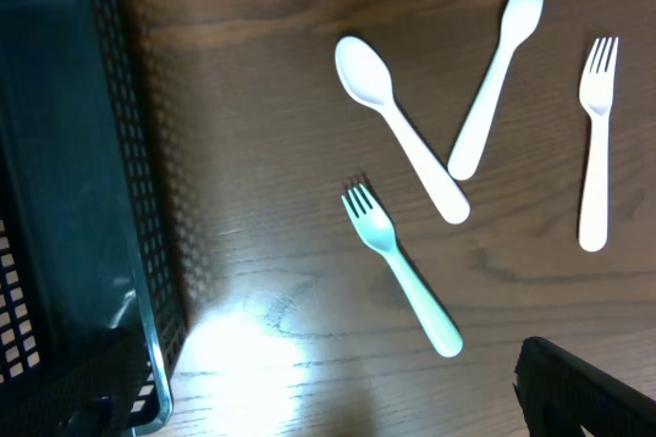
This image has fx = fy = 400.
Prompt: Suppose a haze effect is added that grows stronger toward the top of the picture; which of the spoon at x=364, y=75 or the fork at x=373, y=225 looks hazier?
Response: the spoon

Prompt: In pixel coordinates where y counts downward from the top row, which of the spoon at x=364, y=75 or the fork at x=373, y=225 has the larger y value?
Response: the fork

